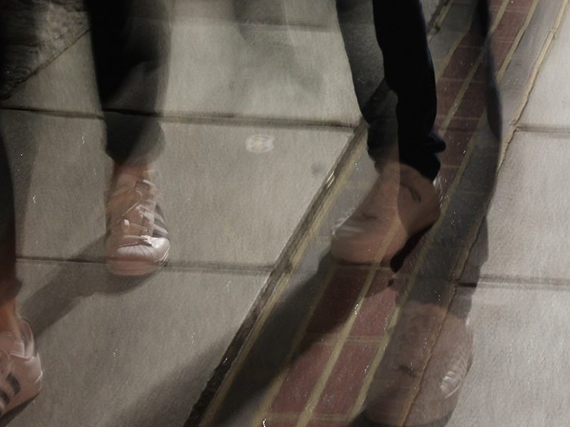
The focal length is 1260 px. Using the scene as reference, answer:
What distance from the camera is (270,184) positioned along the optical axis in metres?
3.14

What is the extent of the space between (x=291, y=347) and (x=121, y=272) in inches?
19.0

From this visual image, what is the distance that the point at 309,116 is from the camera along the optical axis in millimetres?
3392

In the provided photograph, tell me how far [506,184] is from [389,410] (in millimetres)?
825

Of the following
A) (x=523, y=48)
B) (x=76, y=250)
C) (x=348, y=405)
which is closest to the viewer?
(x=348, y=405)

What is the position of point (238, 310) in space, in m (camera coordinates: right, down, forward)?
(-0.10, 0.21, 2.74)

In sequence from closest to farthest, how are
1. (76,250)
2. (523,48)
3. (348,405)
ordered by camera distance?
1. (348,405)
2. (76,250)
3. (523,48)

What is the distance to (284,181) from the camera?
124 inches

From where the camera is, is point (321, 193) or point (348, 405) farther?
point (321, 193)

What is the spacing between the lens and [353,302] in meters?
2.73

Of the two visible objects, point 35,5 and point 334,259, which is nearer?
point 334,259

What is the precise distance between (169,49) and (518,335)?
1533 mm

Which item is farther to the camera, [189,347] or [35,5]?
[35,5]

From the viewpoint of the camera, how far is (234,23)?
3895 millimetres

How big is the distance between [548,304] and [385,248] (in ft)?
1.27

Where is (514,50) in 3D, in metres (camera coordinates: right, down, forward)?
(0.66, -0.47, 3.58)

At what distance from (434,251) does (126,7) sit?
2.84 ft

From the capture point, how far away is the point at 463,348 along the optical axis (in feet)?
8.31

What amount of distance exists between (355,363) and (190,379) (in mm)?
334

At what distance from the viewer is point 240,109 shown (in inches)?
137

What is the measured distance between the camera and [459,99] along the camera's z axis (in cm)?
332

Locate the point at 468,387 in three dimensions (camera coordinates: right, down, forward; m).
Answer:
(0.36, 0.34, 2.47)

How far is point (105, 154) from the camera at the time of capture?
327cm
